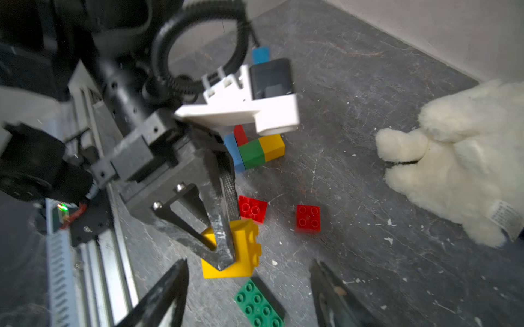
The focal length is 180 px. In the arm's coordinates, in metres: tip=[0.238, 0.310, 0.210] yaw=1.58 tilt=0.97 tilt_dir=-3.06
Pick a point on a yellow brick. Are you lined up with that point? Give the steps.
Yellow brick: pixel (246, 240)
Going straight down, the gripper lands at: (268, 270)
Offset right in the image ≈ -0.009 m
Offset up in the image ≈ 0.017 m
Image right, in the arm's axes = (cos(yaw), sin(yaw)) = (cos(1.58), sin(1.58)) = (-0.009, 1.000)
Image up, in the arm's axes = (-sin(yaw), cos(yaw)) = (-1.000, -0.009)
Move = offset right × image right + offset up × image up = -0.009 × (-0.009, 1.000) + 0.017 × (-1.000, -0.009) = (-0.017, -0.009) m
New position = tip + move = (0.238, 0.310) + (-0.017, -0.009) = (0.221, 0.301) m
Length of the move = √((-0.017)² + (-0.009)²) = 0.019 m
Lined up (within 0.02 m)? 0.019 < 0.02, so yes
